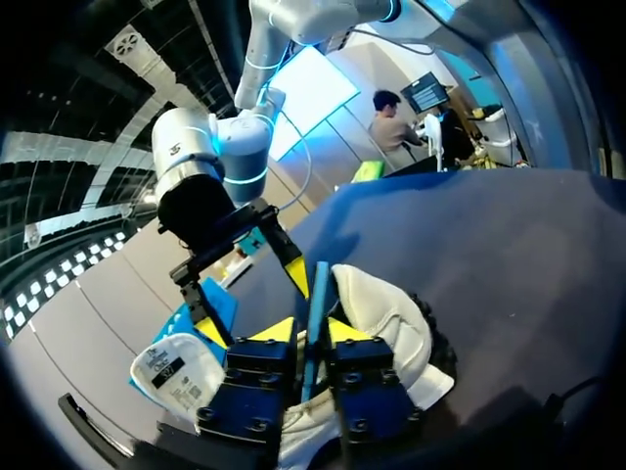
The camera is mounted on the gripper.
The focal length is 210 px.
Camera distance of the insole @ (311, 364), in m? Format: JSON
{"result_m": 0.10}
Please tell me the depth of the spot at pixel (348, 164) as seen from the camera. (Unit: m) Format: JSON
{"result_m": 2.06}
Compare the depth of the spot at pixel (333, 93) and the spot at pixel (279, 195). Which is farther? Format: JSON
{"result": "spot at pixel (279, 195)"}
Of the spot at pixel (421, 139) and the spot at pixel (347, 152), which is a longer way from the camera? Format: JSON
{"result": "spot at pixel (347, 152)"}
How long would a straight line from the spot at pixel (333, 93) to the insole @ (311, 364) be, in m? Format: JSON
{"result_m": 1.88}
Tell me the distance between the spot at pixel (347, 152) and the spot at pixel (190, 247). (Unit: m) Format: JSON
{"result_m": 2.10}
